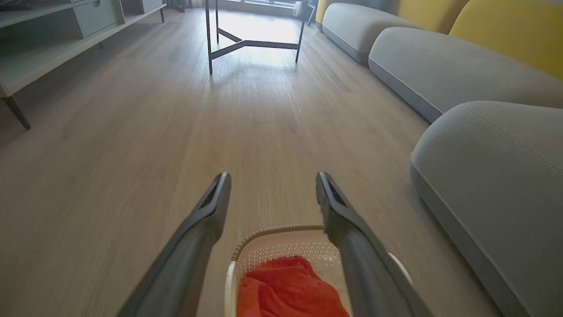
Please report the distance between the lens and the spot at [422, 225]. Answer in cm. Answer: around 64.5cm
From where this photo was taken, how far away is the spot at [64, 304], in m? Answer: around 0.407m
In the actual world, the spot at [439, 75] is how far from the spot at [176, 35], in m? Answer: around 1.960m
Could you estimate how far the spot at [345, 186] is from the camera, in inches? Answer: around 28.9in
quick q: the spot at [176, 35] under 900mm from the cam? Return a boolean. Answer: false
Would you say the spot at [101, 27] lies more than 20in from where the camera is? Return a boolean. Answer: true
